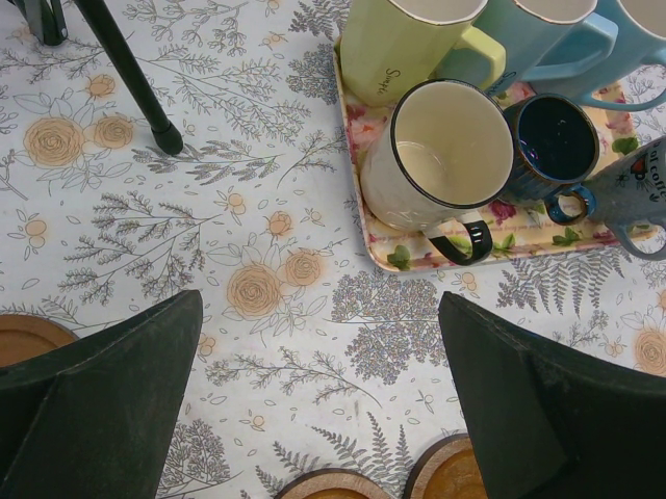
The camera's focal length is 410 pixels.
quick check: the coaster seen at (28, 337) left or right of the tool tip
left
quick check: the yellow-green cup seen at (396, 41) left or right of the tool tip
right
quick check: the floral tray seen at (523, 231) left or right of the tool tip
right
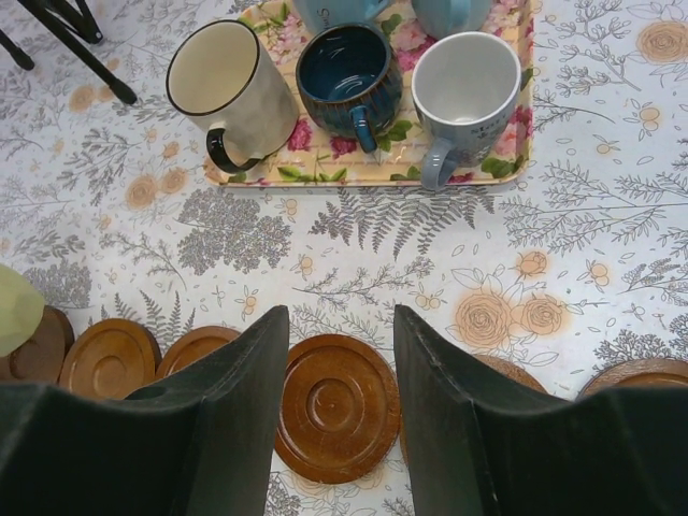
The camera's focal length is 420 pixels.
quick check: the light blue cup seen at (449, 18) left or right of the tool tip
right
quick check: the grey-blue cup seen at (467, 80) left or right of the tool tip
right
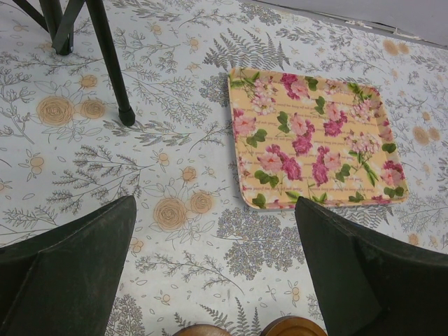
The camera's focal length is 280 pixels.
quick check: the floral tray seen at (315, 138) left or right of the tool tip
right
